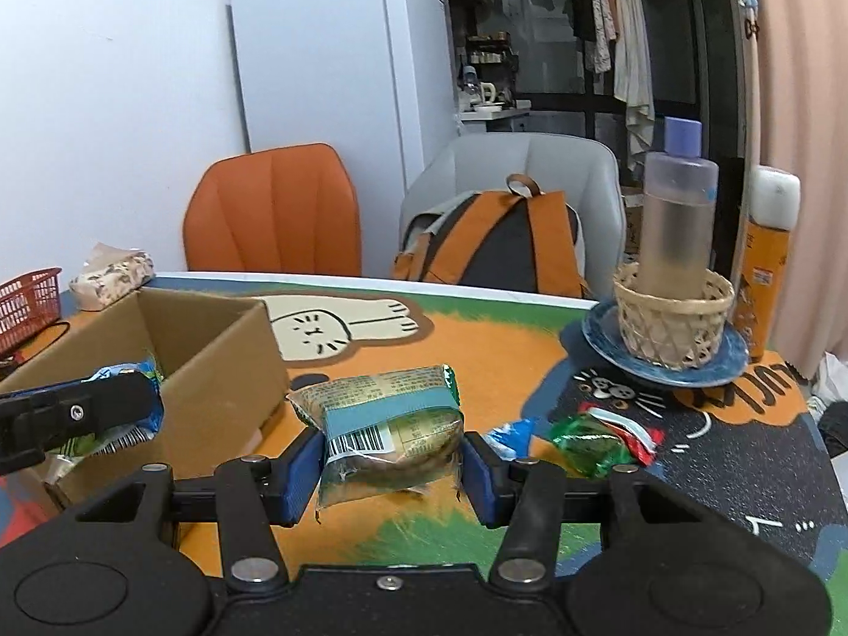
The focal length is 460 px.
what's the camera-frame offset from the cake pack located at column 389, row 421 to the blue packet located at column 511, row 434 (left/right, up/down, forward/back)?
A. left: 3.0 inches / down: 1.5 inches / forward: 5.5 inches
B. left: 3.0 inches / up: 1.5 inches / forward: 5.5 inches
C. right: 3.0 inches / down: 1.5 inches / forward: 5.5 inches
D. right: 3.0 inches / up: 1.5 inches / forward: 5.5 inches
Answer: C. right: 3.0 inches / down: 1.5 inches / forward: 5.5 inches
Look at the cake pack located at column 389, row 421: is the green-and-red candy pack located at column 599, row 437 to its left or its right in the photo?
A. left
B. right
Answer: B. right
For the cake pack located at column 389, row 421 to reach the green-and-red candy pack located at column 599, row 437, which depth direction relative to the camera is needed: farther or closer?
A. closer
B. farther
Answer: B. farther
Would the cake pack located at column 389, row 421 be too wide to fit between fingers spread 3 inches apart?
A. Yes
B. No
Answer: B. No
